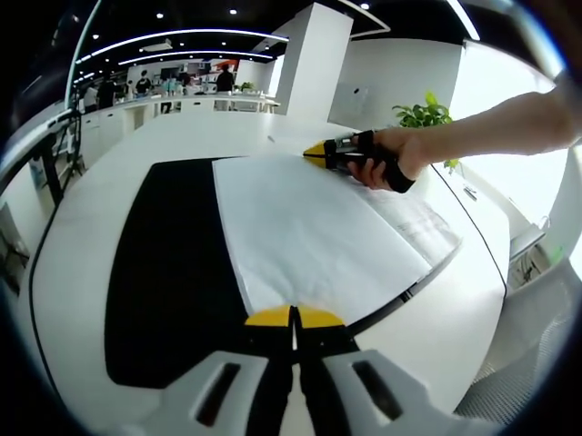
Query: i need the depth for pixel (400, 270)
Round it.
Result: 16 centimeters
Query: does pixel (261, 161) exceed 10 centimeters in distance from the camera
Yes or no?
Result: yes
Query: Under 9 centimeters from the camera, pixel (345, 290)? Yes or no?
Result: no
